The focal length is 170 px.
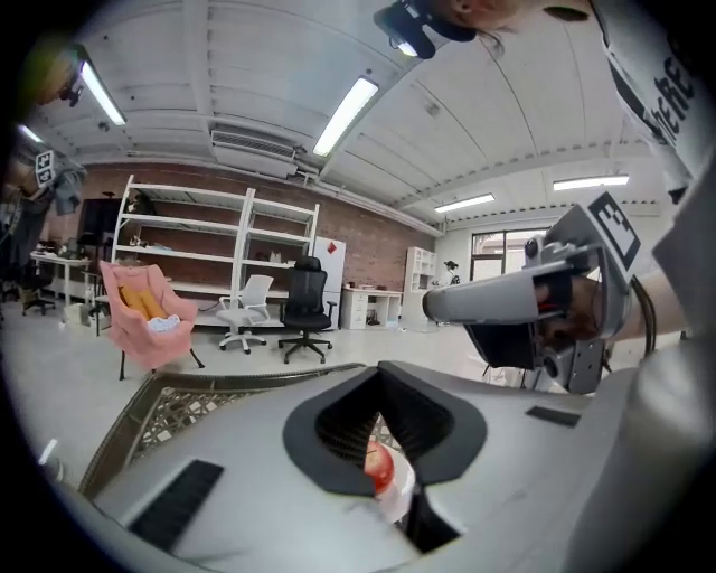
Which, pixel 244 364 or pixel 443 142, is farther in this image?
pixel 443 142

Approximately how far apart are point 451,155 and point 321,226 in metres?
2.168

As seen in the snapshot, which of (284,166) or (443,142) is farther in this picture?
(284,166)

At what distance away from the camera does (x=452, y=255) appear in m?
3.782

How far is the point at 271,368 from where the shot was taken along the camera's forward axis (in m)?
1.196

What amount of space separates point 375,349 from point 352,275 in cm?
143.7

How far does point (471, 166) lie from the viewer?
1874 mm

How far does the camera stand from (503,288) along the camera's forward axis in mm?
87

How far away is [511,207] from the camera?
2.622 meters

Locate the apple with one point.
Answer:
[379, 467]

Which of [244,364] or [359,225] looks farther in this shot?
[359,225]

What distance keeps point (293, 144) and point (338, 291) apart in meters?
2.040

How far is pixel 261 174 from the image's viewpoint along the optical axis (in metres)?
1.972

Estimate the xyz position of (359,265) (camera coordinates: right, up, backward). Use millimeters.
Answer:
(-146, 309, -3014)

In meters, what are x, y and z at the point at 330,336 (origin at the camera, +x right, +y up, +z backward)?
(-0.486, -0.699, -2.120)

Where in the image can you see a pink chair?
(144, 313)

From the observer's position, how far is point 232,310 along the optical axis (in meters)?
1.435

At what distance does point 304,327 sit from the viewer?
142.8cm

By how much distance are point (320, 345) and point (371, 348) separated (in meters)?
0.597
